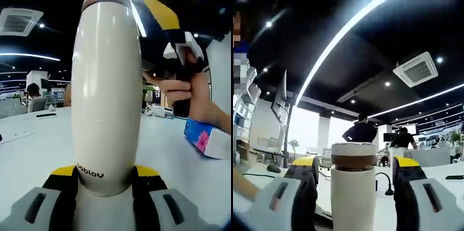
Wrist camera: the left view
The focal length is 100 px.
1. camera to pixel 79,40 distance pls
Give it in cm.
6.8 centimetres
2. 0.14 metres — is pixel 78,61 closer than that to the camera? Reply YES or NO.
YES
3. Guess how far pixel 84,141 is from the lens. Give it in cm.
7.8 centimetres
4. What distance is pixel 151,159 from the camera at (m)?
0.156 metres
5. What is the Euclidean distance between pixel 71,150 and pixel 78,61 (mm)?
164 millimetres
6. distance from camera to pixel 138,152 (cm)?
18.4 centimetres
